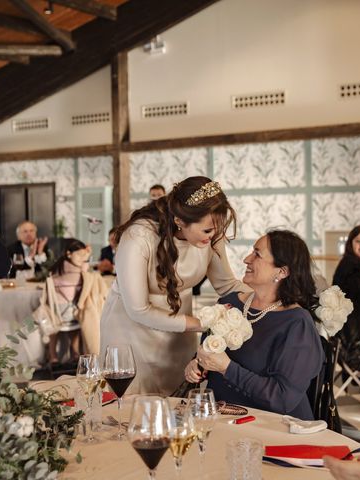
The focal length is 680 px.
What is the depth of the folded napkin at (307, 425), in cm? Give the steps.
Edges: (283, 422), (327, 428)
True span ≈ 12.8 cm
Span in the image = √((327 − 283)² + (428 − 422)²) = 44 px
Depth = focal length × true span ÷ span in the image = 680 × 12.8 ÷ 44 = 197.8 cm
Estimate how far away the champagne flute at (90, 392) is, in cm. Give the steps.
Edges: (85, 355), (95, 440)
True span ≈ 23.5 cm
Span in the image = √((95 − 85)² + (440 − 355)²) = 86 px
Depth = focal length × true span ÷ span in the image = 680 × 23.5 ÷ 86 = 185.8 cm
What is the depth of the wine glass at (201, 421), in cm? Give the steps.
Edges: (189, 393), (204, 464)
True span ≈ 16.7 cm
Span in the image = √((204 − 189)² + (464 − 393)²) = 73 px
Depth = focal length × true span ÷ span in the image = 680 × 16.7 ÷ 73 = 155.6 cm
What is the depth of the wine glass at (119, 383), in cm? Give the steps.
Edges: (114, 344), (121, 437)
True span ≈ 25.8 cm
Span in the image = √((121 − 114)² + (437 − 344)²) = 93 px
Depth = focal length × true span ÷ span in the image = 680 × 25.8 ÷ 93 = 188.6 cm
